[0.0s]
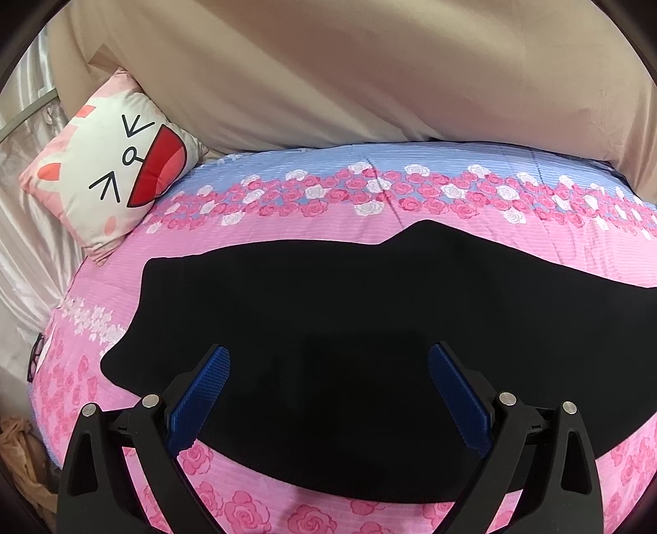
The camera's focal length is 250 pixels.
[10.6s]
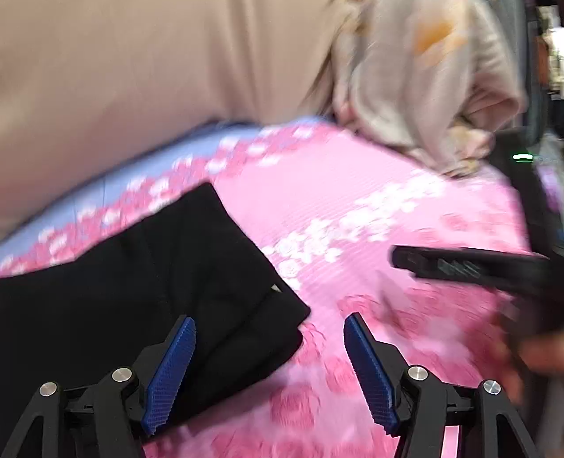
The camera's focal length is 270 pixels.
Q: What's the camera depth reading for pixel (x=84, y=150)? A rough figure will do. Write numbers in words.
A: three hundred sixty-five millimetres
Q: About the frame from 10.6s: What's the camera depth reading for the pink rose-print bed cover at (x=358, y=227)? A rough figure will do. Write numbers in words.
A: three hundred twenty-one millimetres
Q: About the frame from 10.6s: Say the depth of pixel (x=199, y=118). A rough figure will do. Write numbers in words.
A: five hundred millimetres
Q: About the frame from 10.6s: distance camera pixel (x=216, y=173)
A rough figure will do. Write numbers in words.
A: four hundred fifty-three millimetres
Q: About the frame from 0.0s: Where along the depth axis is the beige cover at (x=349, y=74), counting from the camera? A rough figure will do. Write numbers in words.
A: two hundred seventy-nine millimetres
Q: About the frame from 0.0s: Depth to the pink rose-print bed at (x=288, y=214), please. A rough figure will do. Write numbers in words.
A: three hundred twenty-four millimetres
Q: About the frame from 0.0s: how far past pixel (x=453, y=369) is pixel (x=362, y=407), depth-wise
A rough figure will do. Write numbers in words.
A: sixty-four millimetres
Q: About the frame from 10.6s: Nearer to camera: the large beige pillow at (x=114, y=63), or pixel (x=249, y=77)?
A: the large beige pillow at (x=114, y=63)
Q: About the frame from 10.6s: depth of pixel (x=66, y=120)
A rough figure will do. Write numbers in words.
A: three hundred four millimetres
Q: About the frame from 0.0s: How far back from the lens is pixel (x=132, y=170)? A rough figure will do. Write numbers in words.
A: three hundred fifty-three millimetres
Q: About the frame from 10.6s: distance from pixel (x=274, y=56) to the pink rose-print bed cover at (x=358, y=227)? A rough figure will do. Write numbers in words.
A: three hundred ninety-one millimetres
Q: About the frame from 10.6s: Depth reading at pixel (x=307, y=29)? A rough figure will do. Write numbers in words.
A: four hundred fifty-nine millimetres
